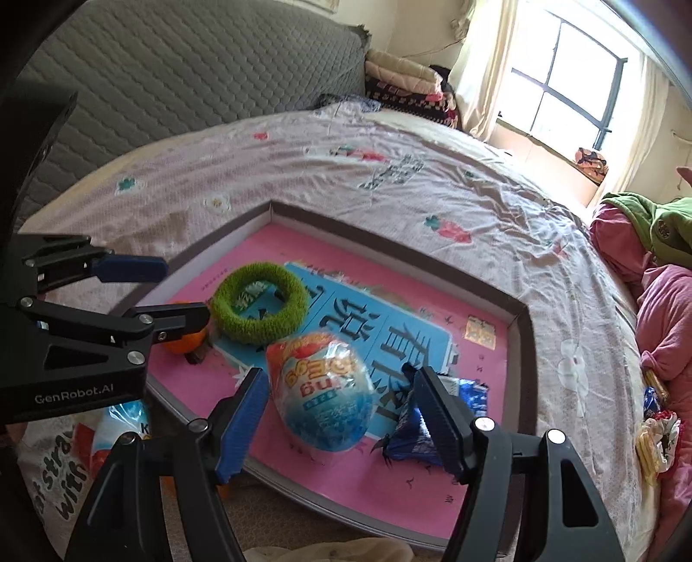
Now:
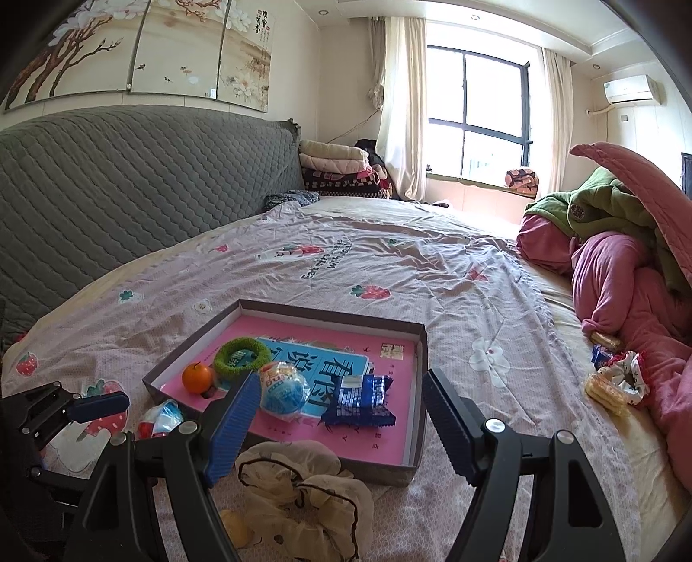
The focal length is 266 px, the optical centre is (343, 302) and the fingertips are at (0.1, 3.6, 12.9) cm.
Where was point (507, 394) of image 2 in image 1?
[584, 429]
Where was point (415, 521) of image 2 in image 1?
out of view
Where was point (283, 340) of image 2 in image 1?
[329, 274]
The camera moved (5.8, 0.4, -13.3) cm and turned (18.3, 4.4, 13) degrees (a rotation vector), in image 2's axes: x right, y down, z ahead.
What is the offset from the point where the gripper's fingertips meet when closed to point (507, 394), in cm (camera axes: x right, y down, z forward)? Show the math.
In image 1: (584, 429)
Lens distortion: too large to triangulate
Estimated depth ≈ 27.6 cm
Right of the camera ≈ 20.8 cm
Down from the camera ≈ 11.7 cm
Offset = (right, down, depth) − fingertips = (20.8, 11.7, 27.6) − (0.1, 3.6, 12.9) = (20.7, 8.1, 14.7) cm
Between the fingers? no
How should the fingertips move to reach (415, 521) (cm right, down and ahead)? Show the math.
In image 1: out of view, so can't triangulate
Estimated depth ≈ 15.2 cm
Right of the camera ≈ 5.7 cm
Down from the camera ≈ 17.4 cm
Offset = (right, down, depth) − fingertips = (5.7, 17.4, 15.2) − (0.1, 3.6, 12.9) = (5.6, 13.8, 2.3) cm
Between the fingers? no
